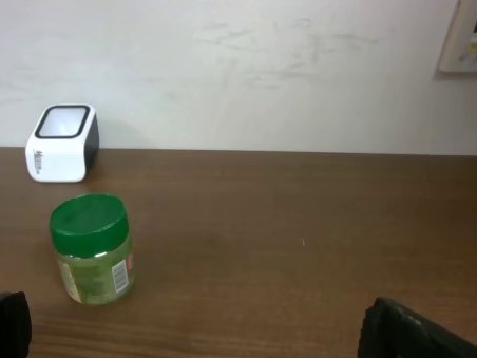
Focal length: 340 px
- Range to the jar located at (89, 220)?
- Estimated at 290 millimeters.
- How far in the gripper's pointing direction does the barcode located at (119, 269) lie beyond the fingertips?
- 174 millimeters forward.
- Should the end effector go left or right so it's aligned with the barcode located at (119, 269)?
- Left for the barcode located at (119, 269).
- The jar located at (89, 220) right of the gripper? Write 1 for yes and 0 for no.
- 0
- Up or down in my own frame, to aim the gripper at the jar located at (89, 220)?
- Shift down.
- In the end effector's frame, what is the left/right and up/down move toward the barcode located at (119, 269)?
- You'd move 63 millimeters left and 120 millimeters down.
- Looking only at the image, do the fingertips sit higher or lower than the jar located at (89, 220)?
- In the image, the fingertips appear lower than the jar located at (89, 220).
